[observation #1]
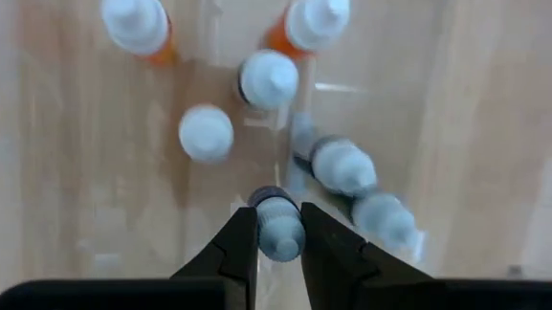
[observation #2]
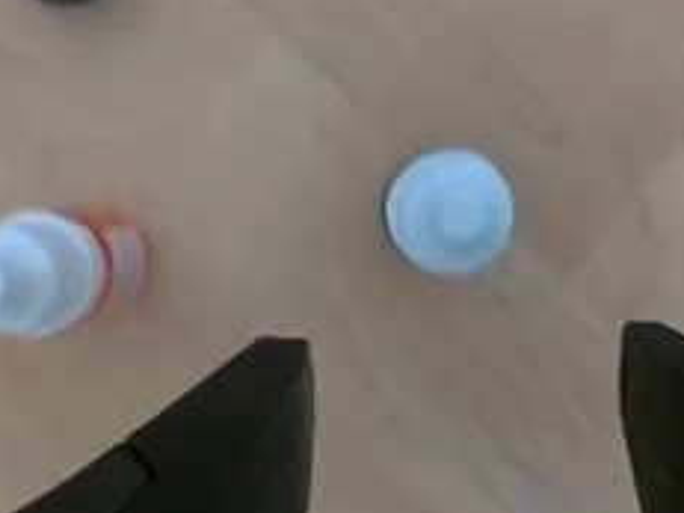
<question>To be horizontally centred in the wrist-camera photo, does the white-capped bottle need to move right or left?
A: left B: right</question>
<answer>A</answer>
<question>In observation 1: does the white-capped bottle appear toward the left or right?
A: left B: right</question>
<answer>A</answer>
